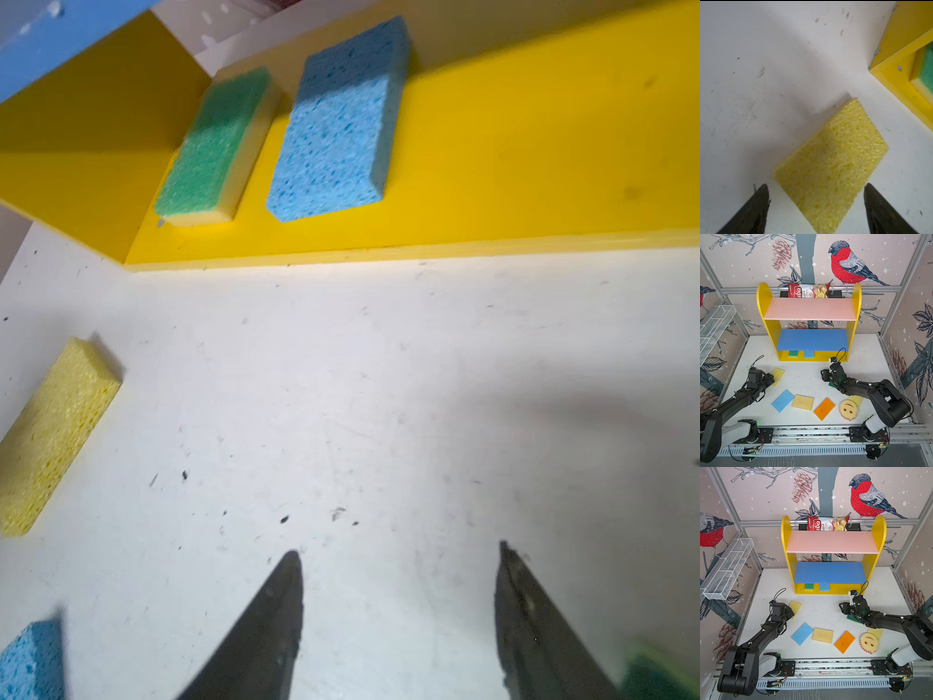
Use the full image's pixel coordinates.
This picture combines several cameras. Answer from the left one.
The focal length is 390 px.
* **end effector tip to the green sponge at (660, 676) distance (cm):** 7.7
